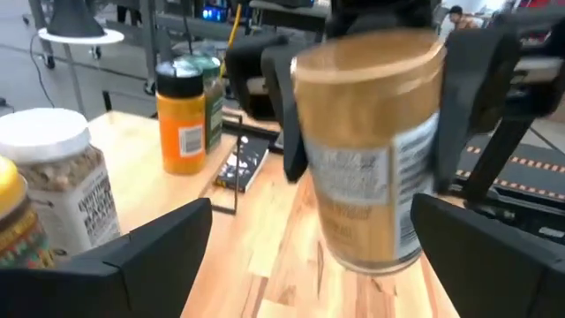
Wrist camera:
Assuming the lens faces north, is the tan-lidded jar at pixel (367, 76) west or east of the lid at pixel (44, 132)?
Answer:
east
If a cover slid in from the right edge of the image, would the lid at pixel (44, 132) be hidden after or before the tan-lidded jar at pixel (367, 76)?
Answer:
after
